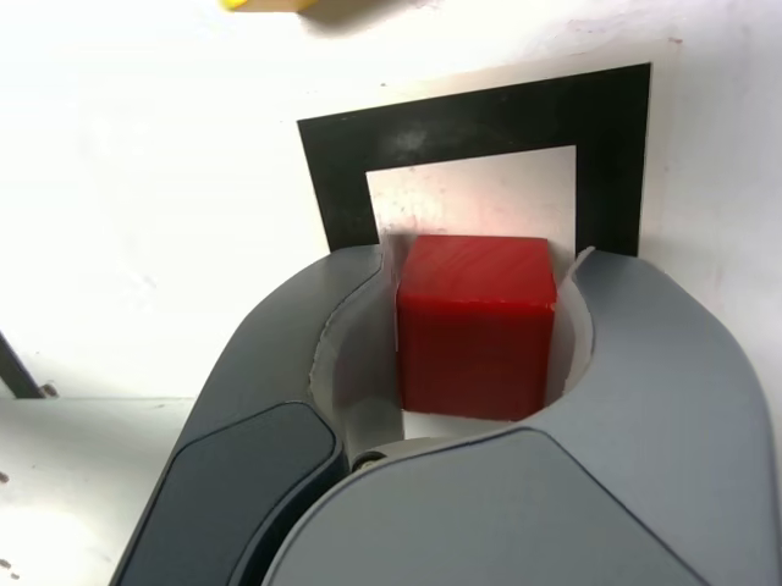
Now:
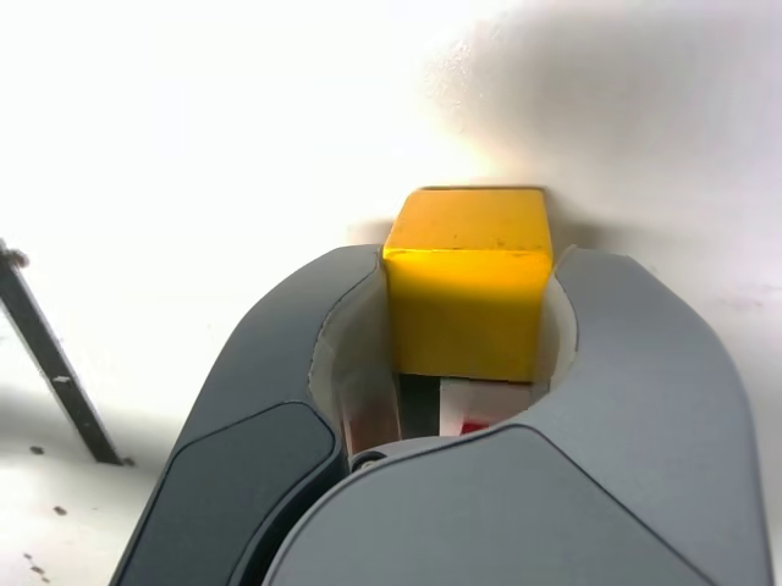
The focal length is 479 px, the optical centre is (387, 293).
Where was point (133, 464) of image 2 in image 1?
[55, 394]
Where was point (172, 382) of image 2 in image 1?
[60, 256]
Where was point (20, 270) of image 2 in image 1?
out of view
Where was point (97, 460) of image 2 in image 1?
[16, 397]
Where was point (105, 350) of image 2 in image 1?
out of view
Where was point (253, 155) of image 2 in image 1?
out of view
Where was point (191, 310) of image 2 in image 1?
[49, 134]
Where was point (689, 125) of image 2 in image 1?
out of view
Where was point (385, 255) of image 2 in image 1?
moved
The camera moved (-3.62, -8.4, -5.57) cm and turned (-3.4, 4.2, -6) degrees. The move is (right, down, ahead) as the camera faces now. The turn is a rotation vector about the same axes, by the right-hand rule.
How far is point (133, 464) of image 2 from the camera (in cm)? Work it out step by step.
In image 1: (55, 394)
Lens distortion: small
Without the rotation = (55, 394) rotated by (3.4, -4.2, 6) degrees = (-4, 331)
Disparity in x = -4 − 133 = -137 px
Pixels from centre = -4 − 387 = -391 px
Depth = (focal length × move right − pixels from centre × move ahead) / disparity = (479 × (-3.62) − (-391) × (-5.57)) / (-137) = (-1733.98 − 2177.87) / (-137) = -3911.85 / (-137) = 28.6 cm
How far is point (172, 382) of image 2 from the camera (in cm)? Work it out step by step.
In image 1: (60, 256)
Lens distortion: small
Without the rotation = (60, 256) rotated by (3.4, -4.2, 6) degrees = (10, 186)
Disparity in y = 186 − 382 = -196 px
Pixels from centre = 186 − 293 = -107 px
Depth = (focal length × move down − pixels from centre × move ahead) / disparity = (479 × (-8.4) − (-107) × (-5.57)) / (-196) = (-4023.6 − 595.99) / (-196) = -4619.59 / (-196) = 23.6 cm
